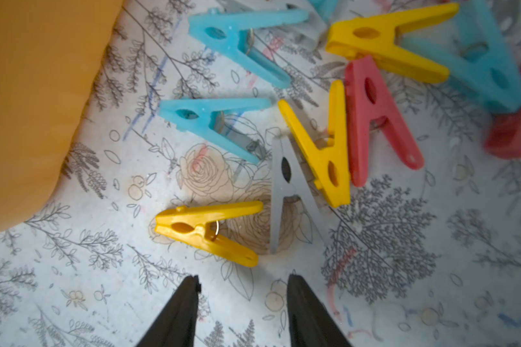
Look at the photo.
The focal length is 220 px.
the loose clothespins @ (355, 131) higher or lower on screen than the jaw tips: higher
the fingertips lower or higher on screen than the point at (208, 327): higher
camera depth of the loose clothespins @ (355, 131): 10.1 cm
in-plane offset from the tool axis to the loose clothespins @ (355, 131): right by 5.2 cm, up by 5.6 cm
